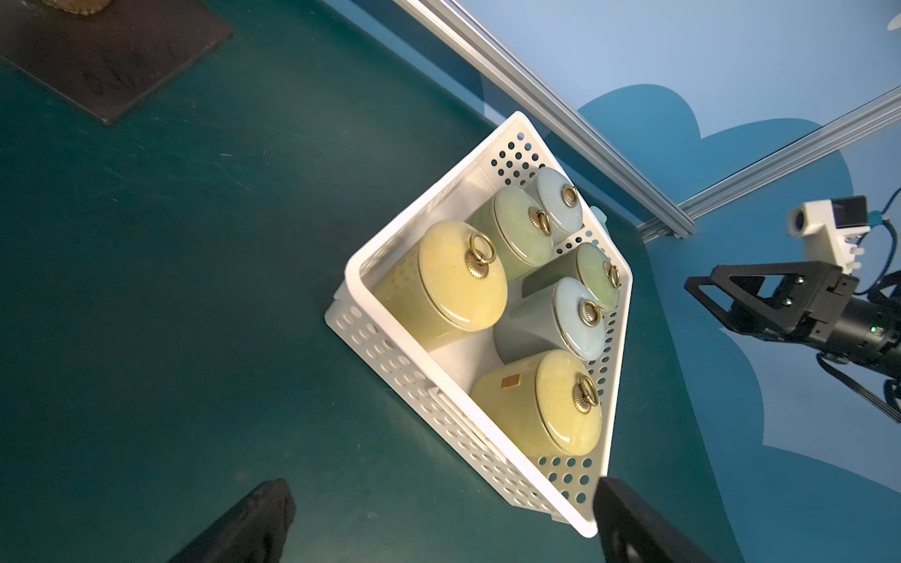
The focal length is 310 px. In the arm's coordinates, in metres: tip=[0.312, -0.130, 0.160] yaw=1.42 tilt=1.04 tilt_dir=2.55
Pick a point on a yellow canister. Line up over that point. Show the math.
Yellow canister: pixel (442, 290)
Spot straight below the gripper: (309, 472)
Offset right in the image ≈ 0.044 m
Offset up in the image ≈ 0.100 m
Image right, in the arm's axes = (cos(yaw), sin(yaw)) = (cos(1.42), sin(1.42)) = (0.150, 0.989)
Image up, in the arm's axes = (-sin(yaw), cos(yaw)) = (-0.989, 0.150)
Move = offset right × image right + offset up × image up = 0.044 × (0.150, 0.989) + 0.100 × (-0.989, 0.150) = (-0.092, 0.059) m
Target = tip + move = (0.312, -0.130) + (-0.092, 0.059) = (0.220, -0.071) m
Length of the move = √((-0.092)² + 0.059²) = 0.109 m
Already lined up (within 0.02 m)? 0.109 ≥ 0.02, so no
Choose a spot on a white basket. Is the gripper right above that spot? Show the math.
White basket: pixel (489, 448)
Spot straight below the gripper: (309, 472)
Offset right in the image ≈ 0.099 m
Offset up in the image ≈ 0.013 m
Image right, in the arm's axes = (cos(yaw), sin(yaw)) = (cos(1.42), sin(1.42)) = (0.150, 0.989)
Image up, in the arm's axes = (-sin(yaw), cos(yaw)) = (-0.989, 0.150)
Move = offset right × image right + offset up × image up = 0.099 × (0.150, 0.989) + 0.013 × (-0.989, 0.150) = (0.002, 0.100) m
Target = tip + move = (0.312, -0.130) + (0.002, 0.100) = (0.314, -0.030) m
Length of the move = √(0.002² + 0.100²) = 0.100 m
Lined up (within 0.02 m)? 0.100 ≥ 0.02, so no
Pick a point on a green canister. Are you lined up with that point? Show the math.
Green canister: pixel (511, 217)
Spot straight below the gripper: (309, 472)
Offset right in the image ≈ 0.115 m
Offset up in the image ≈ 0.186 m
Image right, in the arm's axes = (cos(yaw), sin(yaw)) = (cos(1.42), sin(1.42)) = (0.150, 0.989)
Image up, in the arm's axes = (-sin(yaw), cos(yaw)) = (-0.989, 0.150)
Move = offset right × image right + offset up × image up = 0.115 × (0.150, 0.989) + 0.186 × (-0.989, 0.150) = (-0.167, 0.142) m
Target = tip + move = (0.312, -0.130) + (-0.167, 0.142) = (0.145, 0.012) m
Length of the move = √((-0.167)² + 0.142²) = 0.219 m
Lined up (within 0.02 m)? 0.219 ≥ 0.02, so no
